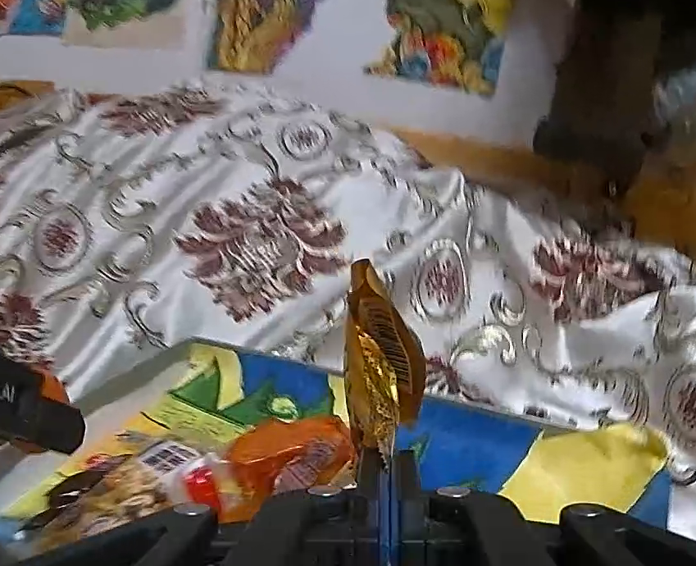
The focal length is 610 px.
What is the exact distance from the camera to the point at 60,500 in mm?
306

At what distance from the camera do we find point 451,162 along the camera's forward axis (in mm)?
1003

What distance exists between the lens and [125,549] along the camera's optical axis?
0.077 metres

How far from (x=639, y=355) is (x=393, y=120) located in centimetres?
69.2

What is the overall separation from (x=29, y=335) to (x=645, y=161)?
0.736m

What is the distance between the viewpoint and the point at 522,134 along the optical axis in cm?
105.7

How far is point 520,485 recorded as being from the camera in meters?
0.357

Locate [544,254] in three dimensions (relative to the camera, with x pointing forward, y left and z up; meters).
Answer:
(0.645, -0.214, 0.032)

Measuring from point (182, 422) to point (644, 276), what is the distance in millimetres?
517

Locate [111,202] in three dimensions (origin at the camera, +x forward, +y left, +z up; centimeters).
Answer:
(59.0, 24.1, 8.4)

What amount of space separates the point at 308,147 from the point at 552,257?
0.307 m

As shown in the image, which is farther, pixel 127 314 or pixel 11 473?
pixel 127 314

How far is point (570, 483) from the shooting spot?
347 mm

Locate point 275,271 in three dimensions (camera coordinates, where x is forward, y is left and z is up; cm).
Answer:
(57.4, 6.8, 1.1)

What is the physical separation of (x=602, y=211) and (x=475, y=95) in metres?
0.356

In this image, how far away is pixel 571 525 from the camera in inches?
3.25

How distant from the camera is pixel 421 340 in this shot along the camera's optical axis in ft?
1.789

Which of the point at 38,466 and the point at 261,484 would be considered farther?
the point at 38,466

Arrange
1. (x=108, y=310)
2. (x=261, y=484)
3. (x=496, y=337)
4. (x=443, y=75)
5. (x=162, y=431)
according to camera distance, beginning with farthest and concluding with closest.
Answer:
(x=443, y=75), (x=496, y=337), (x=108, y=310), (x=162, y=431), (x=261, y=484)

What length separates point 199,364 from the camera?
465 mm

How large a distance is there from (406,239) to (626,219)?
0.382 m

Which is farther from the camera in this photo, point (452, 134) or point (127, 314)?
point (452, 134)

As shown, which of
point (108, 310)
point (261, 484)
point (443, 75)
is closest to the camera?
point (261, 484)
